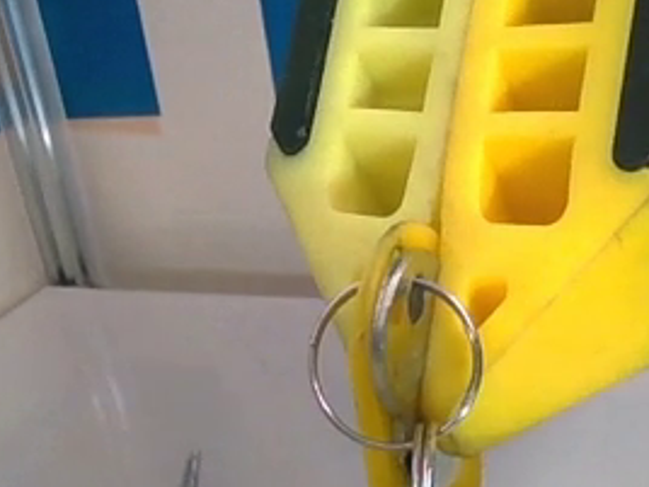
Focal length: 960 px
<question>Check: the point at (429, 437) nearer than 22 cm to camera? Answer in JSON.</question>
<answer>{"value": true}</answer>
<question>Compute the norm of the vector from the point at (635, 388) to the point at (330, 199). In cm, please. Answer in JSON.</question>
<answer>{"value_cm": 48.1}</answer>
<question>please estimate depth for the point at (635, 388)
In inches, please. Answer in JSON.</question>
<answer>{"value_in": 21.7}</answer>
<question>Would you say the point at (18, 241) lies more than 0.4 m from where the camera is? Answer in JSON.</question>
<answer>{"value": true}</answer>
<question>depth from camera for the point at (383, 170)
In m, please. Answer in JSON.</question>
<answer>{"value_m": 0.116}</answer>
